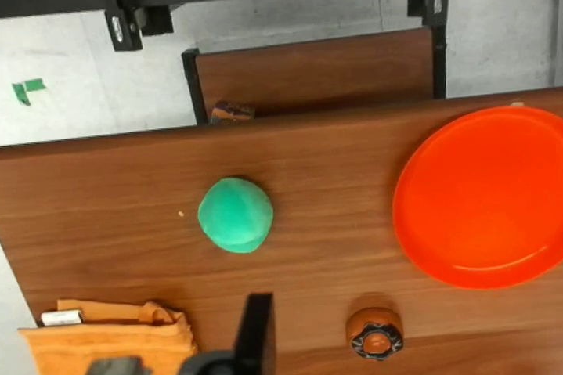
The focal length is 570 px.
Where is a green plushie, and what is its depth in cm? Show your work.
Location: (234, 214)
Endpoints: (202, 198), (270, 232)
Span in the image = √((270 - 202)² + (232 - 198)²) = 76 px
Actual span ≈ 6.6 cm
Distance from the camera = focal length · actual span / span in the image = 570 · 6.6 / 76 = 49.5 cm
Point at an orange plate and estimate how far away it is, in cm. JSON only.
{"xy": [497, 199], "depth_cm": 53.6}
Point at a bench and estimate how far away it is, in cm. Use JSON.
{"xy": [315, 274], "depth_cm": 58.7}
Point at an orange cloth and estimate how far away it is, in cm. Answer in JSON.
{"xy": [103, 343], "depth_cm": 60.8}
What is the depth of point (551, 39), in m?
1.17
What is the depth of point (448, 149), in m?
0.51
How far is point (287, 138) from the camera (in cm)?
51.6
